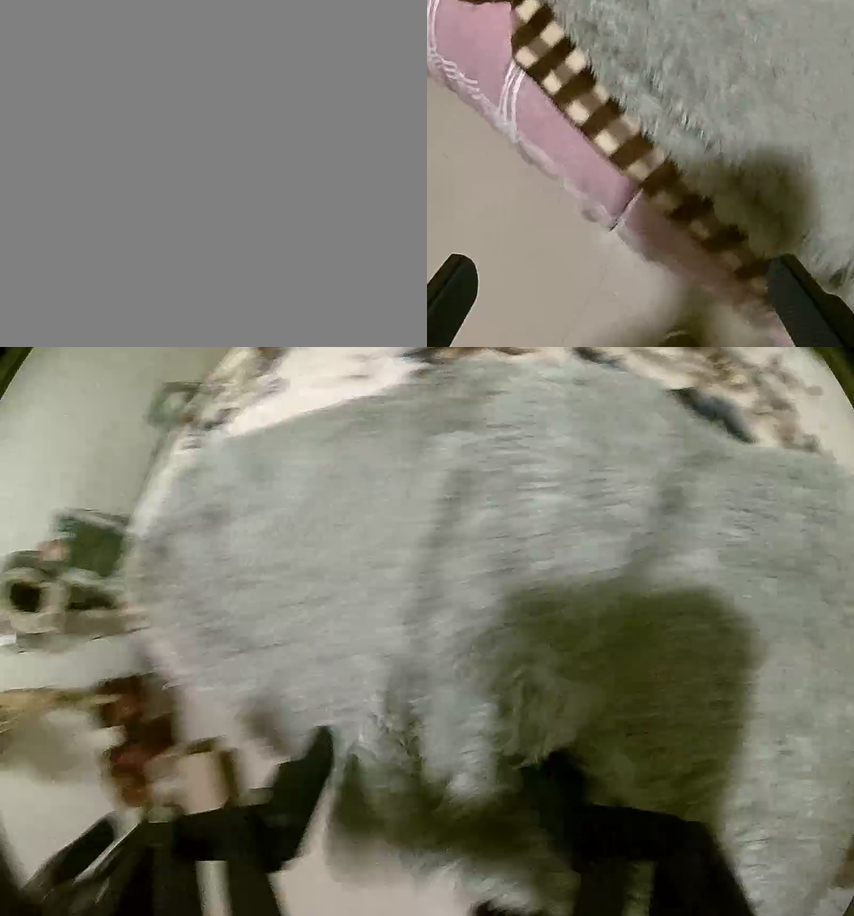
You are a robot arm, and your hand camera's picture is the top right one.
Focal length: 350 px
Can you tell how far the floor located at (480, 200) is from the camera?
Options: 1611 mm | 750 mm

750 mm

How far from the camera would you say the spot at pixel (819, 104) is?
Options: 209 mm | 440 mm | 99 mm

209 mm

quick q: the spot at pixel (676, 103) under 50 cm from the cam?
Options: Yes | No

Yes

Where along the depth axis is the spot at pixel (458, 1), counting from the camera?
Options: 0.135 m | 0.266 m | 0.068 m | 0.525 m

0.266 m

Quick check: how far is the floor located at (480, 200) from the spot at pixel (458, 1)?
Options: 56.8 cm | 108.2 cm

56.8 cm

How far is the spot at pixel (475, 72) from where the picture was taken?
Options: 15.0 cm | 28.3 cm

28.3 cm

